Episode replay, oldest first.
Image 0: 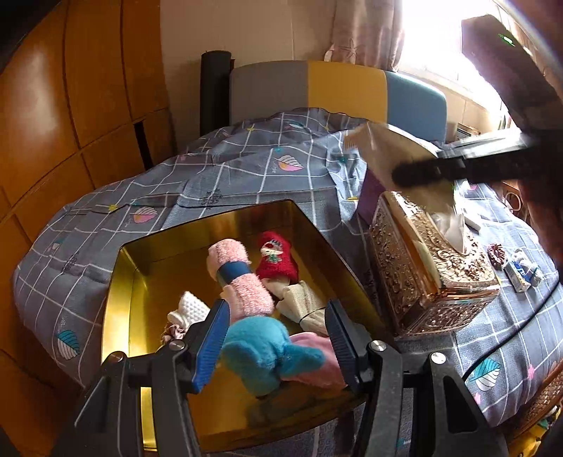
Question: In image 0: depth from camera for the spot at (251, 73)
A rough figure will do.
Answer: Close to 79 centimeters.

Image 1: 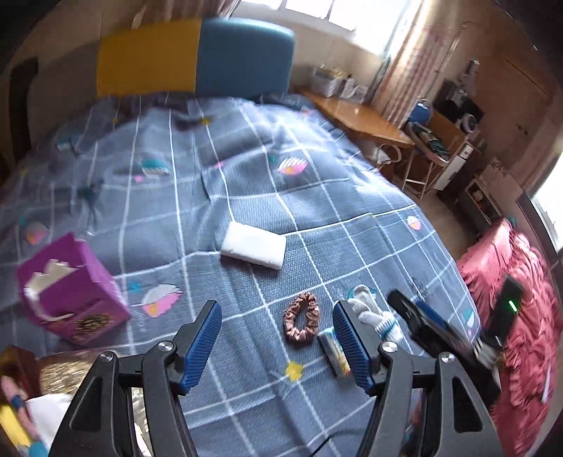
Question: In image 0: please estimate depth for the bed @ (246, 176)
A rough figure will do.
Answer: Its depth is about 48 centimeters.

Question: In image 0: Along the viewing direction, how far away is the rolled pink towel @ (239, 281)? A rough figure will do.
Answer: It's 23 centimeters away.

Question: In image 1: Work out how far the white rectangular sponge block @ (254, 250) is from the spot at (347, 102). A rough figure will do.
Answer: About 116 centimeters apart.

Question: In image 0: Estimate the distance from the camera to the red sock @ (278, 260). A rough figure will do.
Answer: Approximately 25 centimeters.

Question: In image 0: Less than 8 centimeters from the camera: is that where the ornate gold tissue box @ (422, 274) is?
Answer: No

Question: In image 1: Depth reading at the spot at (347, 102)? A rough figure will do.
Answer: Approximately 101 centimeters.

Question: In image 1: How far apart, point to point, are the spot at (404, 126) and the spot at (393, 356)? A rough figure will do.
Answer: Around 181 centimeters.

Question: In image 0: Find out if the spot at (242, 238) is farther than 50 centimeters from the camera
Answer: No

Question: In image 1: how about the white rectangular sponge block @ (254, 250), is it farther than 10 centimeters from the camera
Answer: Yes

